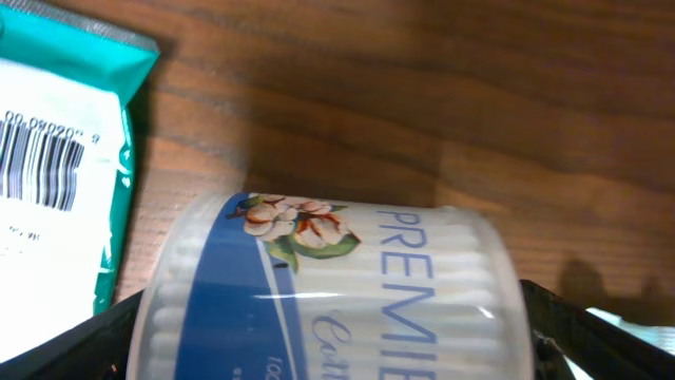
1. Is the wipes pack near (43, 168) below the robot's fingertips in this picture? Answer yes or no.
no
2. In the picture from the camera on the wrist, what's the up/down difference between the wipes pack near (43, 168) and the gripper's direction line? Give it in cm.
up 2.8
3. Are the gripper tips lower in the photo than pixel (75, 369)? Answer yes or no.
no
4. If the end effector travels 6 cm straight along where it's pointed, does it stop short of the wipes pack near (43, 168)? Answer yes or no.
no
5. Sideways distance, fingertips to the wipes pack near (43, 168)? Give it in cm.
left 10.1
